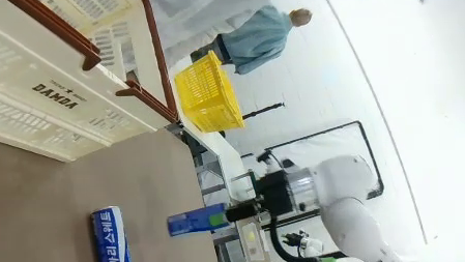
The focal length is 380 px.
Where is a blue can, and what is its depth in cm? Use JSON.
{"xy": [108, 219], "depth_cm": 61.1}
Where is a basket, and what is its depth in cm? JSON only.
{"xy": [208, 102], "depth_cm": 155.4}
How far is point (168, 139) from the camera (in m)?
1.194
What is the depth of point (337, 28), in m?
4.178
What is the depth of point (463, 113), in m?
3.521
